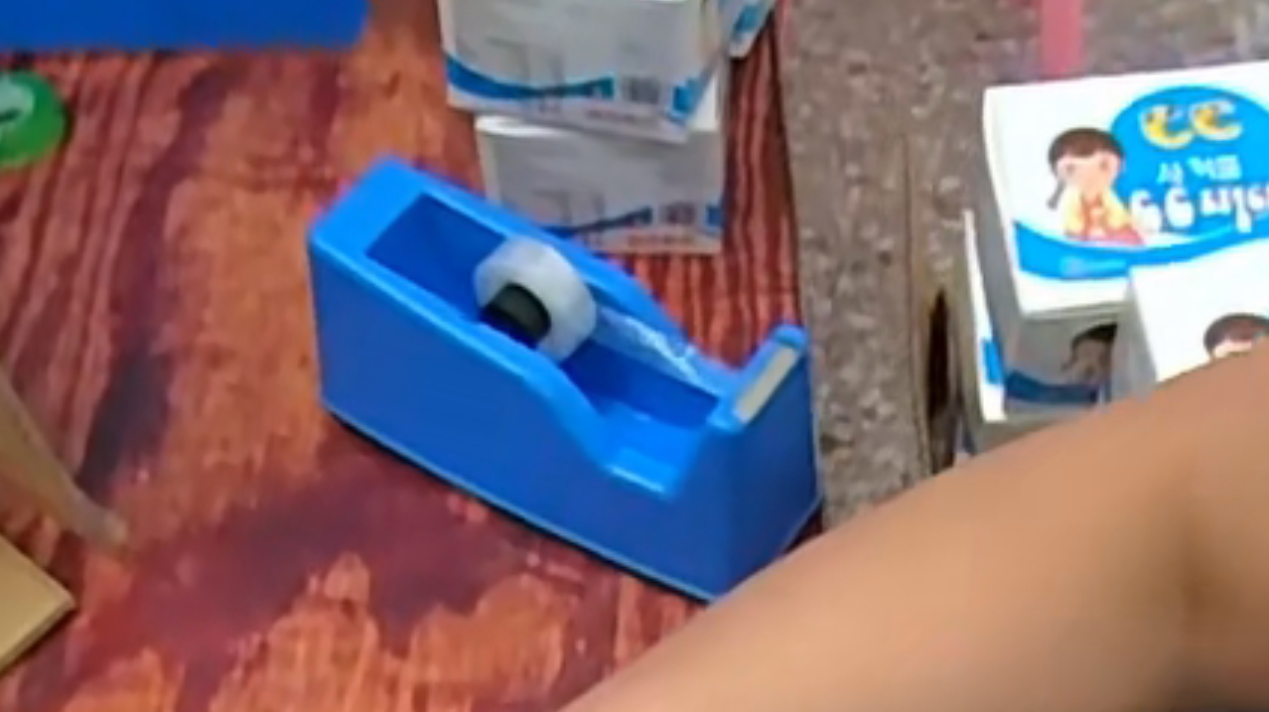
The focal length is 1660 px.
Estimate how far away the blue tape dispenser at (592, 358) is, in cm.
65.4
